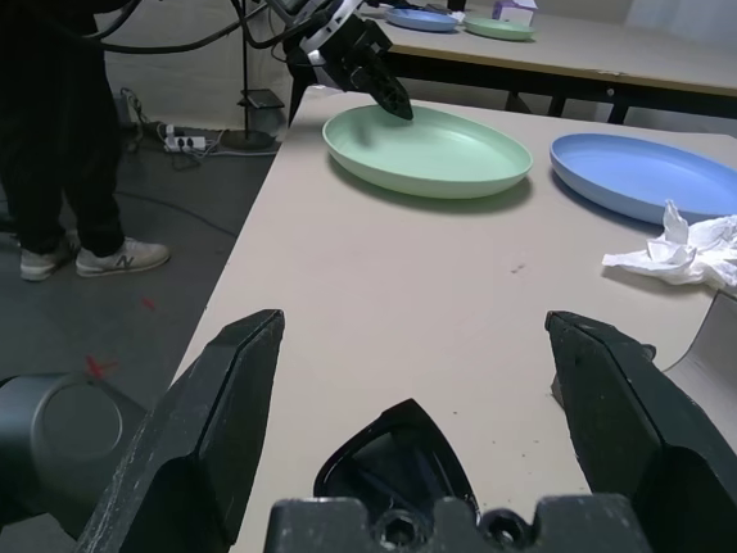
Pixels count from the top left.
The camera is separated from the spot at pixel 461,259 by 13 in.
Taking depth into account, the spot at pixel 579,198 and the spot at pixel 450,40 are 35 in apart.
Depth comparison of the spot at pixel 450,40 and the spot at pixel 696,280: the farther is the spot at pixel 450,40.
Between the spot at pixel 679,303 and the spot at pixel 461,259, the distance is 6 in.
Looking through the camera, the spot at pixel 679,303 is about 13 in away.
The spot at pixel 579,198 and the spot at pixel 596,4 differ in depth, and the closer of them is the spot at pixel 579,198.
The image puts the spot at pixel 365,27 at a depth of 19 in.
The real-world distance between the spot at pixel 365,27 and the spot at pixel 696,280 is approximately 14 in.
